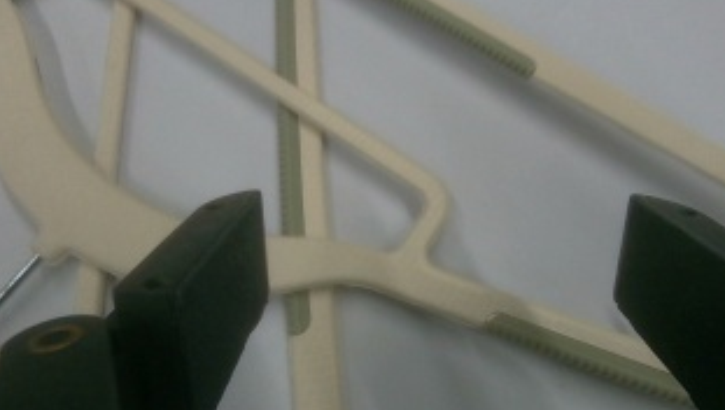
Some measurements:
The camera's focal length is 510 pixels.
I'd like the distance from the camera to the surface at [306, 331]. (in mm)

133 millimetres

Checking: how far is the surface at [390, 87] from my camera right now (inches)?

6.5 inches

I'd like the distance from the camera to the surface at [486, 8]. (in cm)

17.9 centimetres

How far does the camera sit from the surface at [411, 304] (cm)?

13.9 centimetres

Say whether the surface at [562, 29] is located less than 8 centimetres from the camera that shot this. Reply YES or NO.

NO

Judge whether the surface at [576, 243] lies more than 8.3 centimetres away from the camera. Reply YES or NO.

YES

